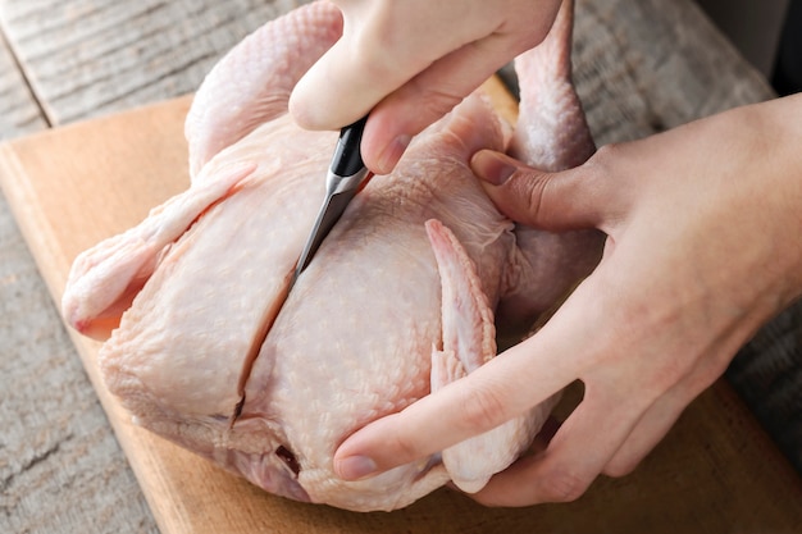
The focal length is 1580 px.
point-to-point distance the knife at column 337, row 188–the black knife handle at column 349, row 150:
2.0 cm
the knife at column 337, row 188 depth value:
47.5 cm
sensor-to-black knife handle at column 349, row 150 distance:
45.8 cm
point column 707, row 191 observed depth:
46.6 cm
